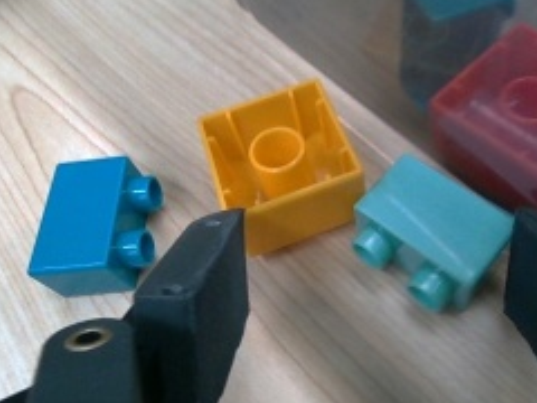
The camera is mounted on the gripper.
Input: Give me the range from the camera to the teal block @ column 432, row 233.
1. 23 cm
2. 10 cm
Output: 2.
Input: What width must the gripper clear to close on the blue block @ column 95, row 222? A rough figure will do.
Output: 3 cm
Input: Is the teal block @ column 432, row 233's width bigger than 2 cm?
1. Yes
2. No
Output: 1.
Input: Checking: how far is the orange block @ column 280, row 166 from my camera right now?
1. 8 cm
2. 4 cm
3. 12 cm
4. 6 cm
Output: 3.
